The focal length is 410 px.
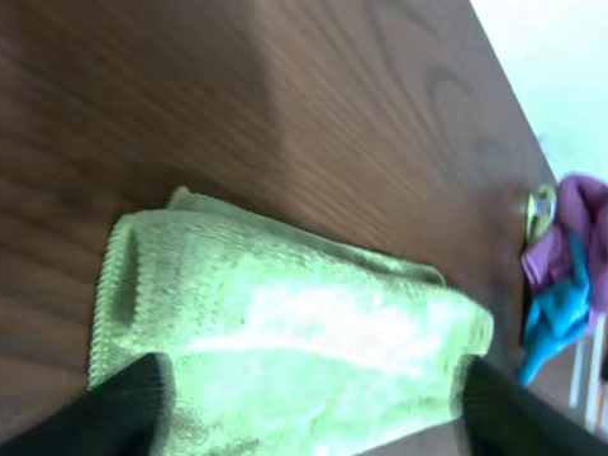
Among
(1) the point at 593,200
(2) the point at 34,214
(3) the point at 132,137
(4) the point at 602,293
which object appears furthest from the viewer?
(1) the point at 593,200

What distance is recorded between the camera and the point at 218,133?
175mm

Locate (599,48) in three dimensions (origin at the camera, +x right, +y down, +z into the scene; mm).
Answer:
(298, -181, 407)

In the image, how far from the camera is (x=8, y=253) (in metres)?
0.124

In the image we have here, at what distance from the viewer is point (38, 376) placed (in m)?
0.131

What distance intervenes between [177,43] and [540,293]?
1.678 ft

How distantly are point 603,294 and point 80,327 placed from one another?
1.732ft

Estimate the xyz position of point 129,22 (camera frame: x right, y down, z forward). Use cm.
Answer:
(-6.2, -7.3, 14.5)

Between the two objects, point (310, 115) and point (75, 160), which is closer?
point (75, 160)

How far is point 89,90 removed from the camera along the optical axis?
0.450 feet

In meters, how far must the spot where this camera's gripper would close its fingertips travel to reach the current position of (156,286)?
0.066

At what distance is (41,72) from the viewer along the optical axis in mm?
127

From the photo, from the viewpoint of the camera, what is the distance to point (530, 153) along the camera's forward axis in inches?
20.31

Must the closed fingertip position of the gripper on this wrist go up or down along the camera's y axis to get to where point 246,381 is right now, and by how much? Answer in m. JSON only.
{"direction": "down", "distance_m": 0.034}

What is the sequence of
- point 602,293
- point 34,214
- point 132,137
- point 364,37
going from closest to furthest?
point 34,214 < point 132,137 < point 364,37 < point 602,293

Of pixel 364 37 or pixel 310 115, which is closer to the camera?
pixel 310 115

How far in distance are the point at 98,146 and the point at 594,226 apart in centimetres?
54.7

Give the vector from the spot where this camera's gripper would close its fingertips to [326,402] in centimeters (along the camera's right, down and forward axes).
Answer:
(1.2, 6.2, 13.0)

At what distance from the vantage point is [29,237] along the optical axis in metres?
0.127

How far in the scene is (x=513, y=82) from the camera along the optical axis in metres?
0.469

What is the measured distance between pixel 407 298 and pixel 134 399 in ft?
0.651

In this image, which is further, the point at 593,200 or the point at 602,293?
the point at 593,200

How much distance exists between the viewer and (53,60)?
0.129m

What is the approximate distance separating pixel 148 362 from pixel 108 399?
16 millimetres

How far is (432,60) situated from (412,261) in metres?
0.154

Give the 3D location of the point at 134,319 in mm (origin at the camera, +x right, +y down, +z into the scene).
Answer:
(-56, 31, 137)

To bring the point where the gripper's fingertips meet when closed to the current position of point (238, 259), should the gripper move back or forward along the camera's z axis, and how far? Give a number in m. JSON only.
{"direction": "forward", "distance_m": 0.058}
